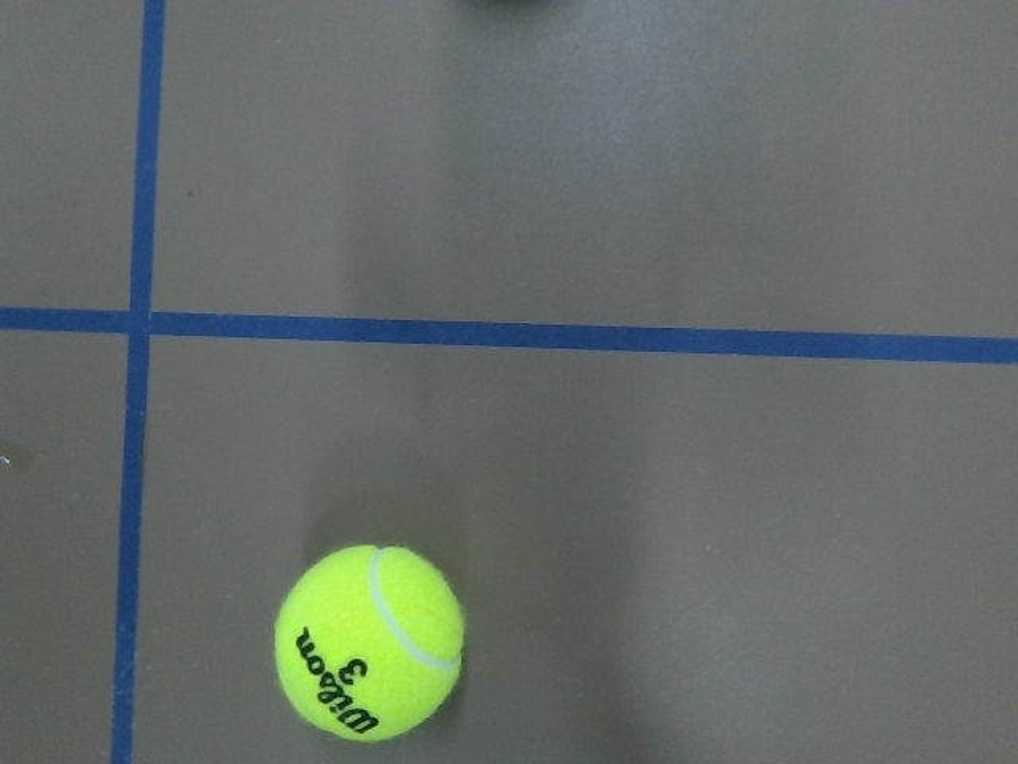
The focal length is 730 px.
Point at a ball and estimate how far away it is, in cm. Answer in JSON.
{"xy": [369, 624], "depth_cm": 24.8}
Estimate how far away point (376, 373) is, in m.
0.31
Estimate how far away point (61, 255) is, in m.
0.33
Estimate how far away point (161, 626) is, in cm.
32.2
